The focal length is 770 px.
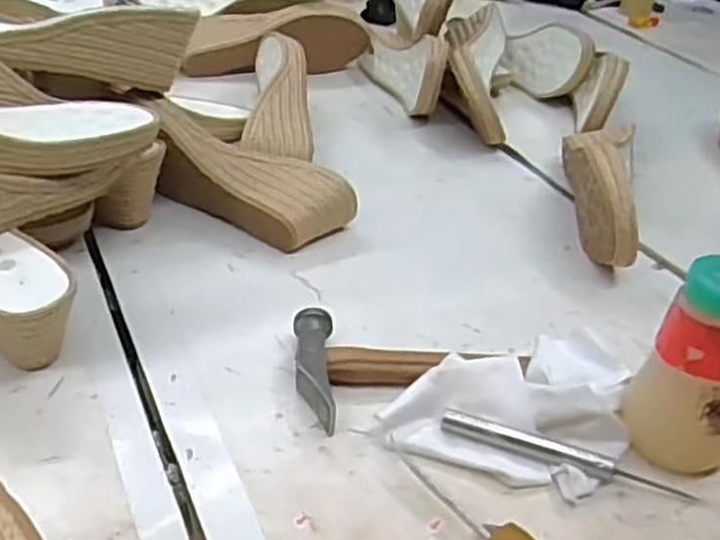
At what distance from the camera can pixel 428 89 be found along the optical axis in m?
0.80

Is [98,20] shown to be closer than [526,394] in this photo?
No

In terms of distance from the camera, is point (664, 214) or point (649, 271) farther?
point (664, 214)

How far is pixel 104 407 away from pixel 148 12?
31.7 cm

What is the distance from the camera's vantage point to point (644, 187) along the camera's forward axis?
81.1cm

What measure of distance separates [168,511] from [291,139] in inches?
15.43

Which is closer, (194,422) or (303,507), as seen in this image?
(303,507)

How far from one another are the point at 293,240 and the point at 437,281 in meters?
0.12

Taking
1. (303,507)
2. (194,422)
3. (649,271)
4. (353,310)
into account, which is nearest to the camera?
(303,507)

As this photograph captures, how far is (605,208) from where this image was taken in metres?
0.61

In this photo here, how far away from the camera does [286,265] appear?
0.61 metres

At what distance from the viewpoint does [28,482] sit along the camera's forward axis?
42.2 cm

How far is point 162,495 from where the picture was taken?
42.2 cm

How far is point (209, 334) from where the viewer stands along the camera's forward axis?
1.768 ft

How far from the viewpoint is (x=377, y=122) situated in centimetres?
85.0

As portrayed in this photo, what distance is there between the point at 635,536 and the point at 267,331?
26.4 centimetres

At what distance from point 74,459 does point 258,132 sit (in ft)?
1.17

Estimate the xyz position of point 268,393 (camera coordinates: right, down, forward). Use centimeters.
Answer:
(-5.9, 7.9, 49.5)

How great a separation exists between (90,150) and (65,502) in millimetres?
226

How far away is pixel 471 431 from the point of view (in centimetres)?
46.6

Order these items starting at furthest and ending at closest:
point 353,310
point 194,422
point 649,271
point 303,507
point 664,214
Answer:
point 664,214 → point 649,271 → point 353,310 → point 194,422 → point 303,507

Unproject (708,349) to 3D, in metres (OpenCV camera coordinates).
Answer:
(0.187, 0.043, 0.426)

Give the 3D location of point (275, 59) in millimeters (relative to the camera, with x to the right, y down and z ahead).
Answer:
(-90, -224, 814)
